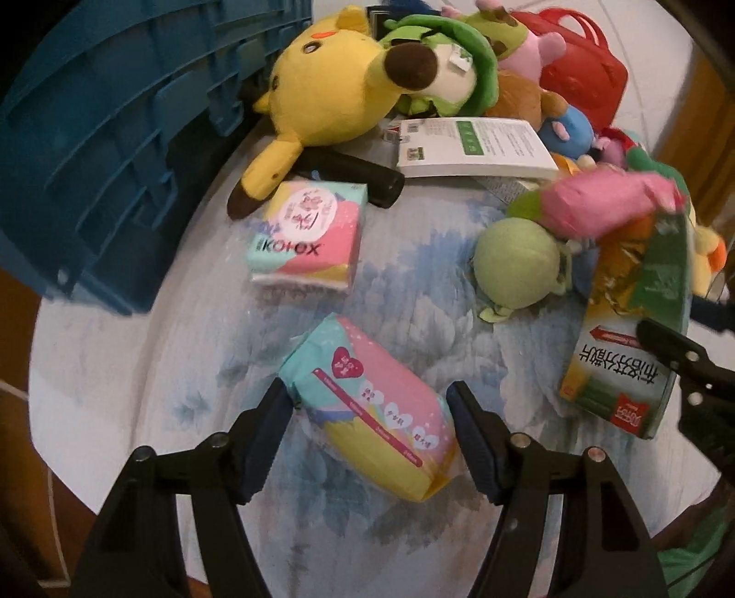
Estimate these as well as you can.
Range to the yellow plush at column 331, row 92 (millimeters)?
188 mm

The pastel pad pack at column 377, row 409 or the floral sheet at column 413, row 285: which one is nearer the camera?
The pastel pad pack

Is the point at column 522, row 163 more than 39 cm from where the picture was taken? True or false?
False

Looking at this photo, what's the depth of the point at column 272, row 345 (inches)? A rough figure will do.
8 in

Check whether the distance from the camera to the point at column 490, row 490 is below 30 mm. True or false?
False

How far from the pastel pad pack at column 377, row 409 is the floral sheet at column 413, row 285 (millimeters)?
130 mm

